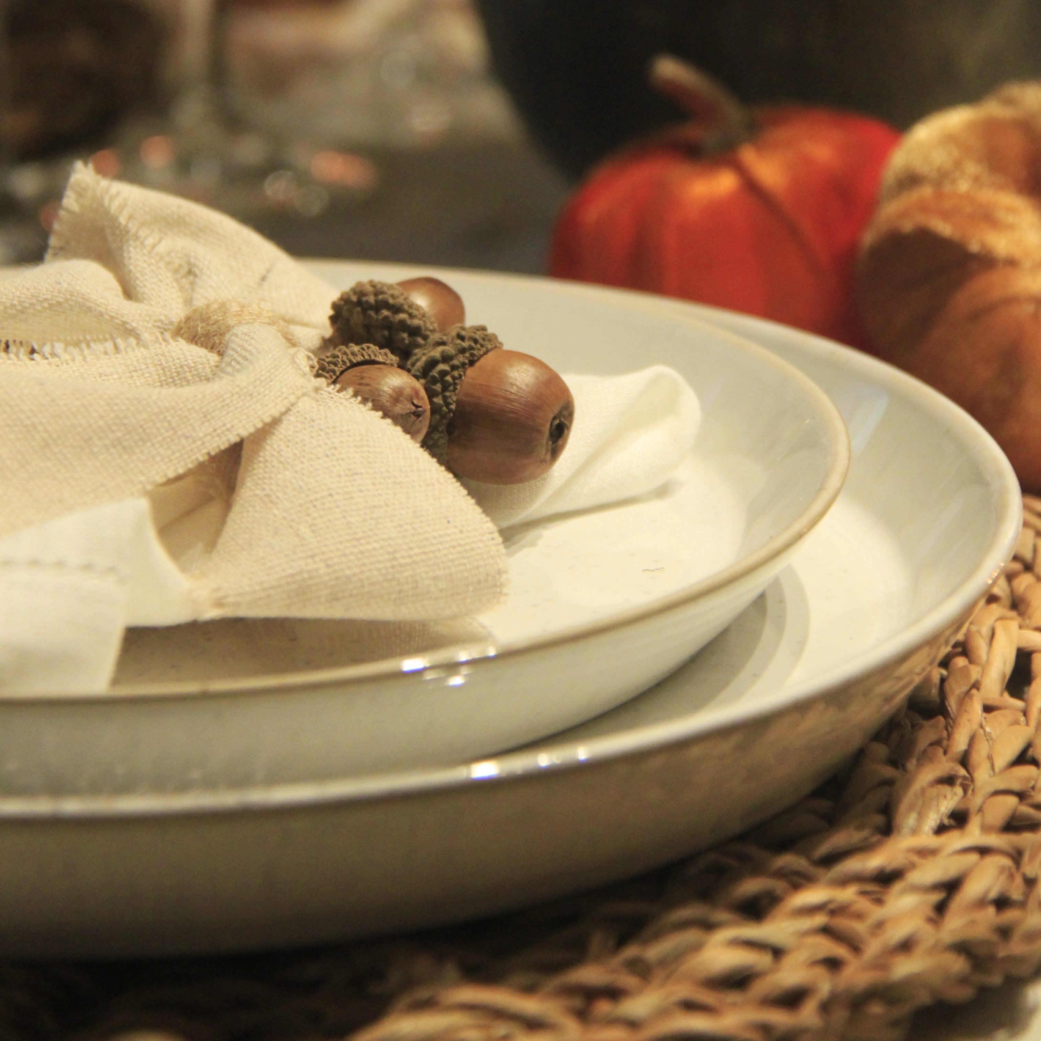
Operator: More than 5.5 cm wide: is that true of the acorn seen at column 491, row 407? Return a boolean.
Robot: false
Operator: How do the orange pumpkin seen at column 733, row 206 and the textured acorn cap seen at column 447, row 376 compare in size? Which is bigger? Tell me briefly.
Robot: The orange pumpkin, in real size.
Operator: Looking at the picture, what's the actual width of the pumpkin stem in cm? Tell me briefly.
Robot: Probably around 1.1 cm.
Operator: Could you tell me how long the pumpkin stem is in the real world in cm? Tell me briefly.
Robot: 3.2 cm.
Operator: For the orange pumpkin seen at column 733, row 206 and the textured acorn cap seen at column 447, row 376, whose distance to the camera is larger? Answer in a sentence.
Robot: The farther one is the orange pumpkin.
